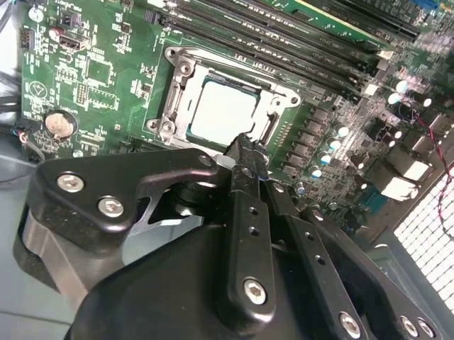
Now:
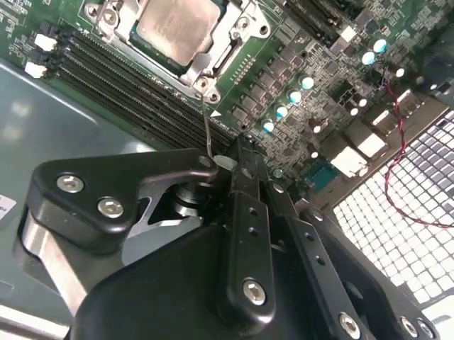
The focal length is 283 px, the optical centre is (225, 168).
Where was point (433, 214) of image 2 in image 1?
out of view
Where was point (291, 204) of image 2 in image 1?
on the gripper
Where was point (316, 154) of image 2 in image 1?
[365, 185]
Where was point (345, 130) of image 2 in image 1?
[387, 157]
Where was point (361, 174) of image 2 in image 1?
[413, 196]
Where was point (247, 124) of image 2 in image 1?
[296, 174]
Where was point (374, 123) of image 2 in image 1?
[413, 149]
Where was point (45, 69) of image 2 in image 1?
hidden
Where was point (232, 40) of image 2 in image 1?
[269, 116]
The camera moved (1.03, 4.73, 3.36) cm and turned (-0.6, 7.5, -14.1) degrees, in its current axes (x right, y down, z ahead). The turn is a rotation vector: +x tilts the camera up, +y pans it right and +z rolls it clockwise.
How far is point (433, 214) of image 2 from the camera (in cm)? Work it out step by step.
In image 1: out of view, so can't triangulate
Estimated depth ~ 14.9 cm
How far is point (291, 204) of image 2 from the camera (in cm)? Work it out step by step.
In image 1: it moves with the camera, so can't triangulate
Estimated depth ~ 11.4 cm
